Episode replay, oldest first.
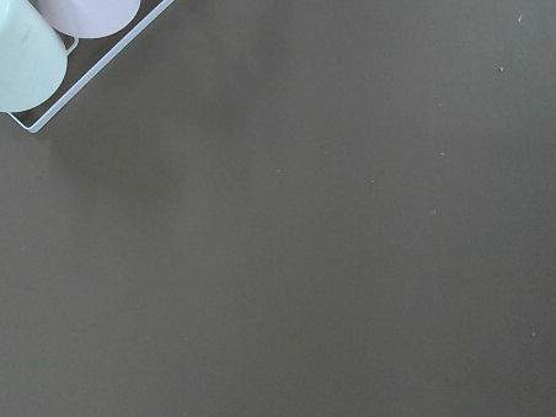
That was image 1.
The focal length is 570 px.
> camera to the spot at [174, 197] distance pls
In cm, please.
49.0 cm
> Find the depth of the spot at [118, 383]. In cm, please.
46.8 cm
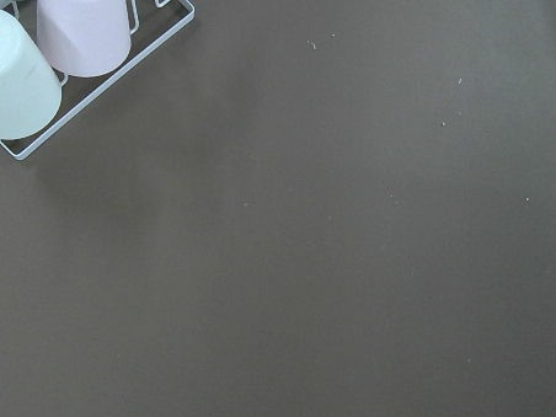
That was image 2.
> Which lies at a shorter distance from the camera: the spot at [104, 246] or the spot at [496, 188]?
the spot at [104, 246]
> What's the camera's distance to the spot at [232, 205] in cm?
55.2 cm
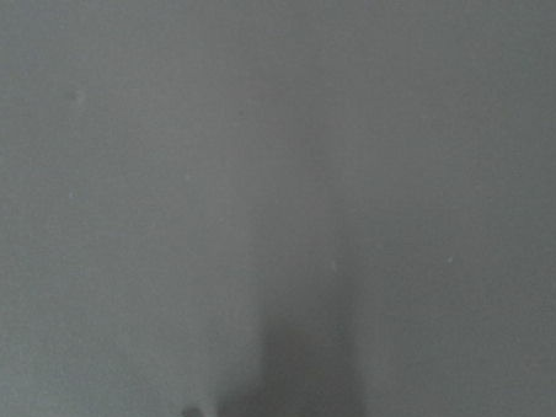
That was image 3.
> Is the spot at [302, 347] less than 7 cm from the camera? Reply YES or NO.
NO
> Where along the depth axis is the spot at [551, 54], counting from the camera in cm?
16.2 cm
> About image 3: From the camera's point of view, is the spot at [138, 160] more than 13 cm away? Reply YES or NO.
YES
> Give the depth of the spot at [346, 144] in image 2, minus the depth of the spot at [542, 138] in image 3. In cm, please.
42.5 cm
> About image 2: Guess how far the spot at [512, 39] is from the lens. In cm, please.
65.1 cm
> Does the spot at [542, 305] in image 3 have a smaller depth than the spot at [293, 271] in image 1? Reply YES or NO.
YES
